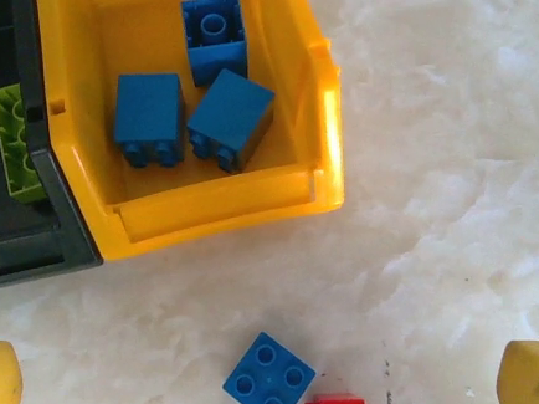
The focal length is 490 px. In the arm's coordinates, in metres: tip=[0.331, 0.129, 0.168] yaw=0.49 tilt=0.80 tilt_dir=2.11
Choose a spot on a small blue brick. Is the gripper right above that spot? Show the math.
Small blue brick: pixel (270, 381)
Where the gripper would land: (272, 361)
Offset right in the image ~ -0.001 m
Offset up in the image ~ -0.008 m
Image right, in the arm's axes = (cos(yaw), sin(yaw)) = (cos(0.49), sin(0.49)) = (0.882, 0.471)
Image up, in the arm's axes = (-sin(yaw), cos(yaw)) = (-0.471, 0.882)
Move = offset right * image right + offset up * image up = -0.001 * (0.882, 0.471) + (-0.008) * (-0.471, 0.882) = (0.003, -0.008) m
New position = tip + move = (0.331, 0.129) + (0.003, -0.008) = (0.334, 0.121) m
Length of the move = sqrt(0.003**2 + (-0.008)**2) = 0.009 m
Lined up (within 0.02 m)? 0.009 < 0.02, so yes
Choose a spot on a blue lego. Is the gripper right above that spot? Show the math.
Blue lego: pixel (150, 107)
Where the gripper would land: (272, 361)
Offset right in the image ~ -0.061 m
Offset up in the image ~ 0.122 m
Image right, in the arm's axes = (cos(yaw), sin(yaw)) = (cos(0.49), sin(0.49)) = (0.882, 0.471)
Image up, in the arm's axes = (-sin(yaw), cos(yaw)) = (-0.471, 0.882)
Move = offset right * image right + offset up * image up = -0.061 * (0.882, 0.471) + 0.122 * (-0.471, 0.882) = (-0.111, 0.079) m
New position = tip + move = (0.331, 0.129) + (-0.111, 0.079) = (0.220, 0.208) m
Length of the move = sqrt((-0.111)**2 + 0.079**2) = 0.136 m
Lined up (within 0.02 m)? 0.136 >= 0.02, so no
